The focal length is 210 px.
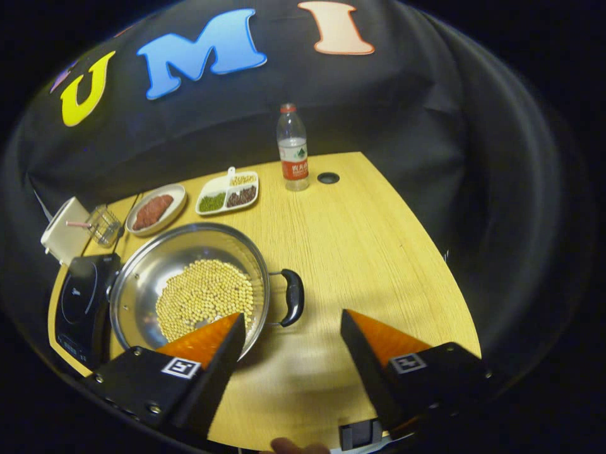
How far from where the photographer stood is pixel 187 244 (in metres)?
0.312

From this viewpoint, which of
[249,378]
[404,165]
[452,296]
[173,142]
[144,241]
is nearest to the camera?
[249,378]

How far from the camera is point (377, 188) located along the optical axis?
451 millimetres

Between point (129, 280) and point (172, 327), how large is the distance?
0.406ft

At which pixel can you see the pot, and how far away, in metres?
(186, 287), 0.282 metres

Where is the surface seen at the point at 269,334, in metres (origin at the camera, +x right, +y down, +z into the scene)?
(-0.043, 0.165, 0.237)

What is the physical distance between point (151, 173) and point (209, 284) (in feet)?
1.733

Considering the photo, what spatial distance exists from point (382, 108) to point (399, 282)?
52.4cm

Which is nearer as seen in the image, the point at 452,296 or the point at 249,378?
the point at 249,378

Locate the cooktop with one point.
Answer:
(82, 299)

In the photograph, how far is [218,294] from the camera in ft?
0.893

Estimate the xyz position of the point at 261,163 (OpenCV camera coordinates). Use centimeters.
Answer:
(-12.2, -21.8, 57.8)

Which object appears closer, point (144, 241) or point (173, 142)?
point (144, 241)

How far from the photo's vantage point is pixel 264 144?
0.532m

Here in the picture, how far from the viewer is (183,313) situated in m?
0.248

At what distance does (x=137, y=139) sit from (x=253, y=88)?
39.8 cm

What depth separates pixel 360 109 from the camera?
1.539 feet

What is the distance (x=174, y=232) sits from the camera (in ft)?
0.993

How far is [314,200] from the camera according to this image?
43.8 cm

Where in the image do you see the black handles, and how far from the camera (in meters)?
[293,296], 0.209 meters
